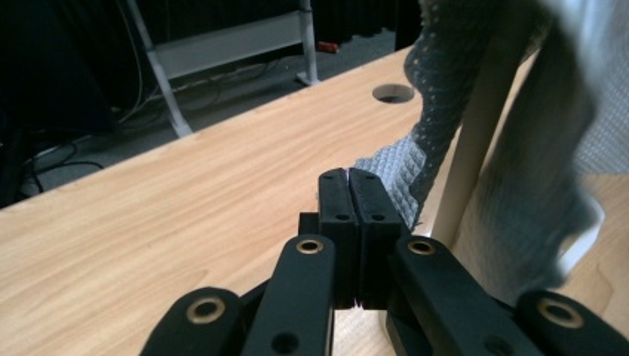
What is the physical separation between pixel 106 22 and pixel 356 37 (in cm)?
155.5

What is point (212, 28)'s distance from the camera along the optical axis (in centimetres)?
174.7

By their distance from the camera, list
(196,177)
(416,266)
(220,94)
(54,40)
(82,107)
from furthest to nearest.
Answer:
(220,94)
(82,107)
(54,40)
(196,177)
(416,266)

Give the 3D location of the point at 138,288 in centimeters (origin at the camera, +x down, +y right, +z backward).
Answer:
(7.4, -11.7, -21.3)

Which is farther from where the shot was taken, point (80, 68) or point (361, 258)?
point (80, 68)

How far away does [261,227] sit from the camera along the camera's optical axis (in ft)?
0.80

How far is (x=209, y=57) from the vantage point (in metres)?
1.46

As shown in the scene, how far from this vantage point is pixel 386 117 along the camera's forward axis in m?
0.34

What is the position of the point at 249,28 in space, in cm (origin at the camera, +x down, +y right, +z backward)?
(-69.1, -29.3, -148.6)

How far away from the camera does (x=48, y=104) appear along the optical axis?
1304 mm

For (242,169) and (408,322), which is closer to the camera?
(408,322)

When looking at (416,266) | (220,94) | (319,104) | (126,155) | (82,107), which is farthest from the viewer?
(220,94)

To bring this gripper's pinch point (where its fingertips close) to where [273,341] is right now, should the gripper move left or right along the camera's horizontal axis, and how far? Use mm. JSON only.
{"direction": "left", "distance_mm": 17}

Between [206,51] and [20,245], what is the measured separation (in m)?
1.36

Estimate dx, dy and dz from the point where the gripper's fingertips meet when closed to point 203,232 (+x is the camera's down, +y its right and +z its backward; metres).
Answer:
(0.035, -0.094, -0.133)

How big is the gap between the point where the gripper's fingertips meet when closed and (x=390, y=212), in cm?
3.3

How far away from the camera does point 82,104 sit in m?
1.24

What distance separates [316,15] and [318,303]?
222.1 cm

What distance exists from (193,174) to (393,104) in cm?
22.7

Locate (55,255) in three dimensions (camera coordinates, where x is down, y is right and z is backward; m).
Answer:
(0.059, -0.193, -0.238)

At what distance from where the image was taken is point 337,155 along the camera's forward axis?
0.994 ft

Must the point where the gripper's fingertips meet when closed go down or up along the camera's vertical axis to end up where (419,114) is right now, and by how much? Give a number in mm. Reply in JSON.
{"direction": "up", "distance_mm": 74}

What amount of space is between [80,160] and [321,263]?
5.601 feet

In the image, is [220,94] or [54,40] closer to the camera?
[54,40]

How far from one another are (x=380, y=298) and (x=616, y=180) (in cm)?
28.3

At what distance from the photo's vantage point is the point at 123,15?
147.0 centimetres

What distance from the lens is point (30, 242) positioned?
249mm
